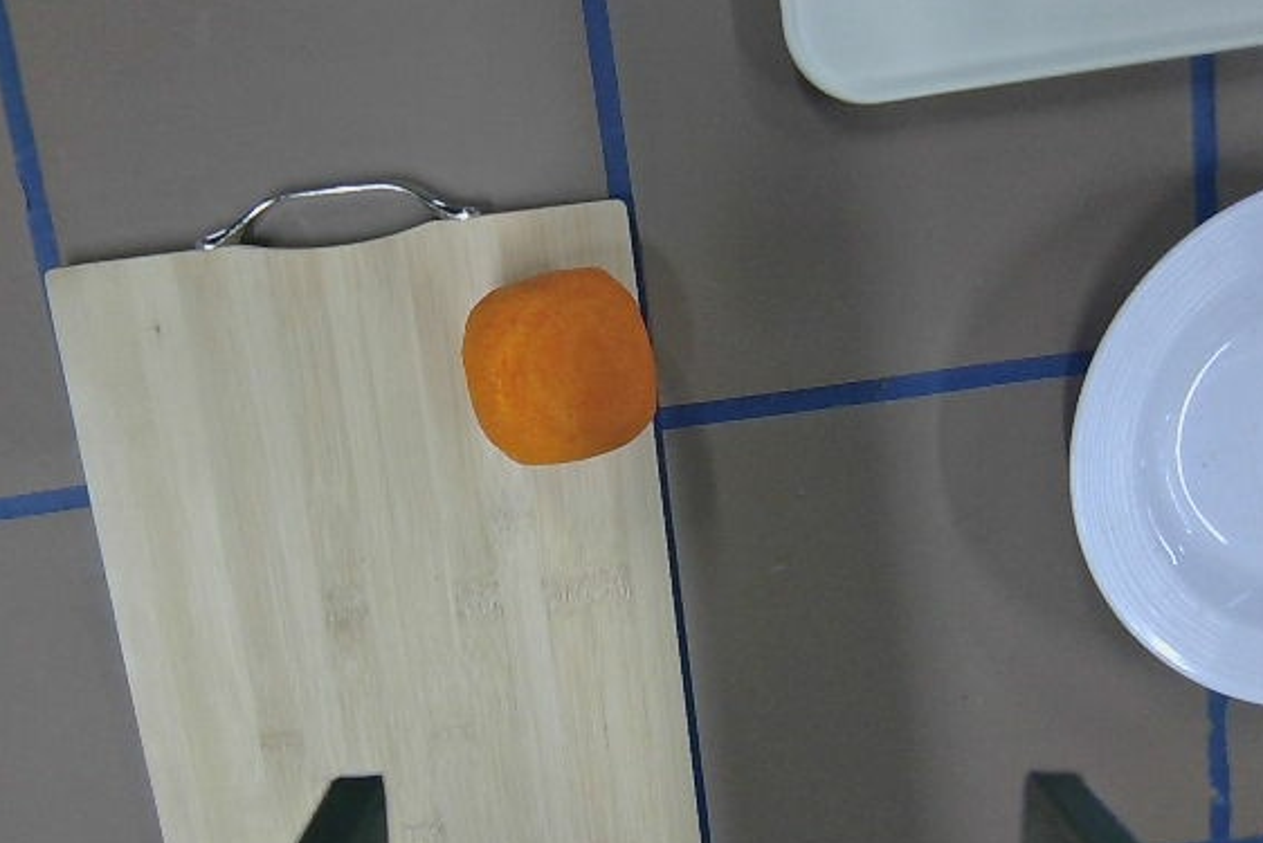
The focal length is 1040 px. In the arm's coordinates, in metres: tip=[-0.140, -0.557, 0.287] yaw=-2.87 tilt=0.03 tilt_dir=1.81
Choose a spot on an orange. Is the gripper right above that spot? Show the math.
Orange: at (556, 342)
Going straight down, the gripper lands at: (649, 463)
Offset right in the picture ~ -0.033 m
Offset up in the picture ~ 0.057 m
Picture right, in the arm's axes = (cos(yaw), sin(yaw)) = (cos(-2.87), sin(-2.87)) = (-0.963, -0.268)
Picture up, in the arm's axes = (-sin(yaw), cos(yaw)) = (0.268, -0.963)
Move = offset right * picture right + offset up * picture up = -0.033 * (-0.963, -0.268) + 0.057 * (0.268, -0.963) = (0.047, -0.046) m
Goal = tip + move = (-0.140, -0.557) + (0.047, -0.046) = (-0.093, -0.603) m
Length of the move = sqrt(0.047**2 + (-0.046)**2) = 0.066 m
Lined up (within 0.02 m)? 0.066 >= 0.02, so no
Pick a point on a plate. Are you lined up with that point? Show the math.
Plate: at (1201, 423)
Going straight down, the gripper lands at: (649, 463)
Offset right in the picture ~ 0.232 m
Offset up in the picture ~ 0.011 m
Picture right, in the arm's axes = (cos(yaw), sin(yaw)) = (cos(-2.87), sin(-2.87)) = (-0.963, -0.268)
Picture up, in the arm's axes = (-sin(yaw), cos(yaw)) = (0.268, -0.963)
Move = offset right * picture right + offset up * picture up = 0.232 * (-0.963, -0.268) + 0.011 * (0.268, -0.963) = (-0.220, -0.073) m
Goal = tip + move = (-0.140, -0.557) + (-0.220, -0.073) = (-0.360, -0.630) m
Length of the move = sqrt((-0.220)**2 + (-0.073)**2) = 0.232 m
Lined up (within 0.02 m)? 0.232 >= 0.02, so no
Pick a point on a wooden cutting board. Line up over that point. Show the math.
Wooden cutting board: at (351, 592)
Going straight down, the gripper lands at: (649, 463)
Offset right in the picture ~ -0.129 m
Offset up in the picture ~ -0.053 m
Picture right, in the arm's axes = (cos(yaw), sin(yaw)) = (cos(-2.87), sin(-2.87)) = (-0.963, -0.268)
Picture up, in the arm's axes = (-sin(yaw), cos(yaw)) = (0.268, -0.963)
Move = offset right * picture right + offset up * picture up = -0.129 * (-0.963, -0.268) + (-0.053) * (0.268, -0.963) = (0.110, 0.086) m
Goal = tip + move = (-0.140, -0.557) + (0.110, 0.086) = (-0.030, -0.471) m
Length of the move = sqrt(0.110**2 + 0.086**2) = 0.140 m
Already lined up (within 0.02 m)? 0.140 >= 0.02, so no
